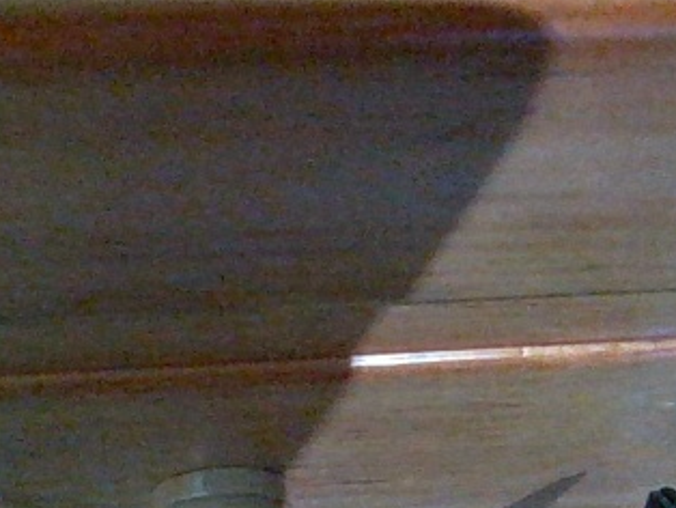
### Checking: how far is the spot at pixel column 44, row 343 from my camera right now?
68 millimetres

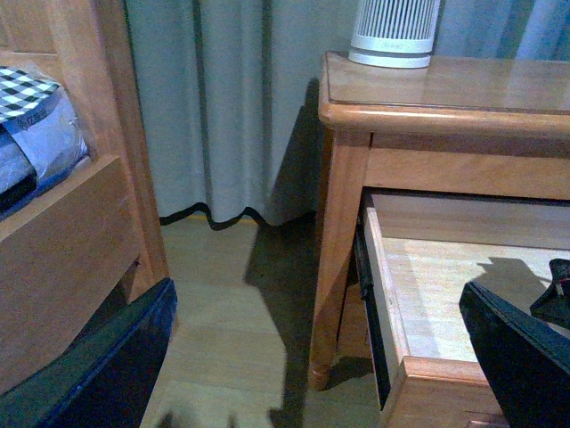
### Checking: how far is the spot at pixel column 539, row 135 from my camera right now?
327 millimetres

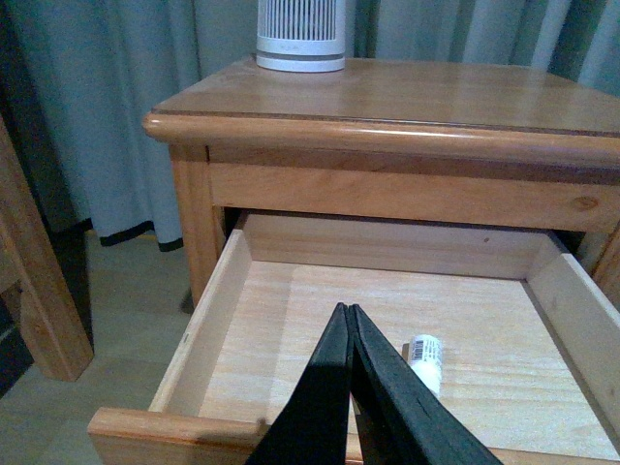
### Checking: how far is the spot at pixel column 392, row 21 from my camera right now?
688 millimetres

